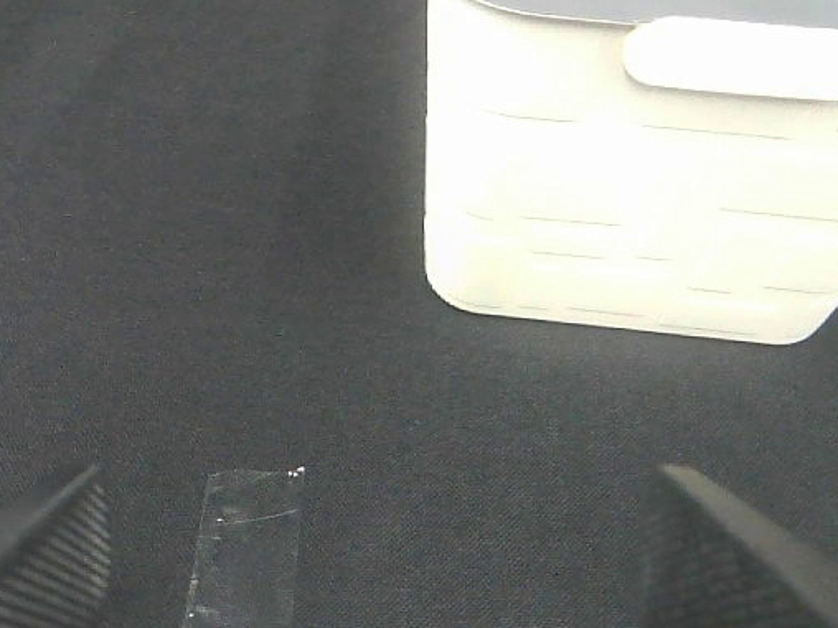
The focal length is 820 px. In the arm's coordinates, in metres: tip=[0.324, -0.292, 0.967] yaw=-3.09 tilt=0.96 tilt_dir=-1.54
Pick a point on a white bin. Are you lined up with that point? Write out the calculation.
White bin: pixel (637, 157)
Where the gripper would land if lowered vertically: below the picture
Offset right in the picture ≈ 0.112 m
Offset up in the picture ≈ 0.192 m
Picture right, in the arm's axes = (cos(yaw), sin(yaw)) = (cos(-3.09), sin(-3.09)) = (-0.999, -0.052)
Picture up, in the arm's axes = (-sin(yaw), cos(yaw)) = (0.052, -0.999)
Move = offset right * picture right + offset up * picture up = 0.112 * (-0.999, -0.052) + 0.192 * (0.052, -0.999) = (-0.102, -0.198) m
Target = tip + move = (0.324, -0.292) + (-0.102, -0.198) = (0.222, -0.490) m
Length of the move = sqrt((-0.102)^2 + (-0.198)^2) = 0.223 m
Lined up (within 0.02 m)? 0.223 >= 0.02, so no
